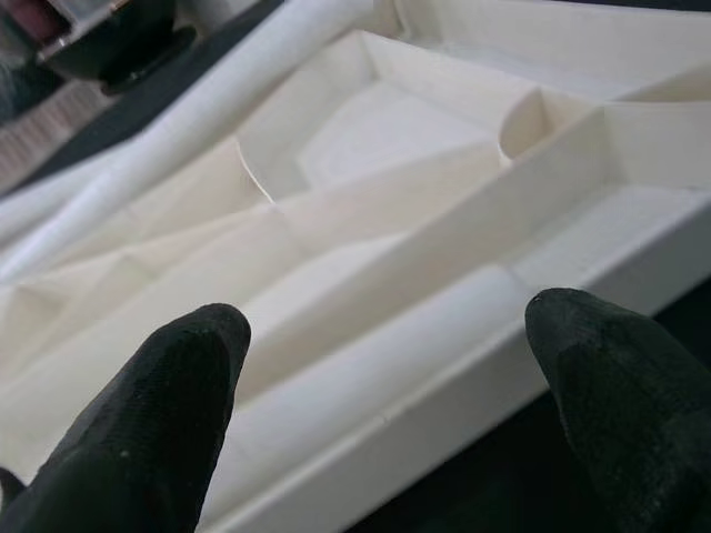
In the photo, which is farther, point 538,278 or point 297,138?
point 297,138

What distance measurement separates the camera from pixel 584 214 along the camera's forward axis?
154mm

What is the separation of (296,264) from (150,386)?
0.148 m

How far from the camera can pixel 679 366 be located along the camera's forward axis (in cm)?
6.4

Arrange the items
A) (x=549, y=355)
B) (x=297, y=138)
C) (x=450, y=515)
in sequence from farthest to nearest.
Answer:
1. (x=297, y=138)
2. (x=450, y=515)
3. (x=549, y=355)

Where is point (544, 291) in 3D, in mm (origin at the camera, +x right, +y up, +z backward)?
(39, -6, -96)

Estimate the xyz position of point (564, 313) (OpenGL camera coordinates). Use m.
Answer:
(0.039, -0.009, -0.085)

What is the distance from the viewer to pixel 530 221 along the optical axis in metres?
0.156

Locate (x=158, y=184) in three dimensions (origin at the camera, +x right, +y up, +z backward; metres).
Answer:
(-0.131, 0.052, -0.293)

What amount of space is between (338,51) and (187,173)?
0.131 metres

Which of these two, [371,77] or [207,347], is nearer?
[207,347]

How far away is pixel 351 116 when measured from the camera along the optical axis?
29.4 cm

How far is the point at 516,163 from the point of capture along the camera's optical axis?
0.496 feet

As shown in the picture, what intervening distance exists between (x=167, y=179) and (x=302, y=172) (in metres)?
0.093

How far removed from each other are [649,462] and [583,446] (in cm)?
1.7

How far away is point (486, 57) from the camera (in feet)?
0.926

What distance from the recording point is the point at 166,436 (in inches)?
2.49

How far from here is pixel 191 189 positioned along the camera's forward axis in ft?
0.908

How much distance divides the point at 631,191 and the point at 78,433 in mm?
166

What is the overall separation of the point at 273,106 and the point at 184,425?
0.259 metres

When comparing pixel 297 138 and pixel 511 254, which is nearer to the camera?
pixel 511 254

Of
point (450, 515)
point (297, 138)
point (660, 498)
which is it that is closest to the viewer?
point (660, 498)

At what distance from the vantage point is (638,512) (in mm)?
64
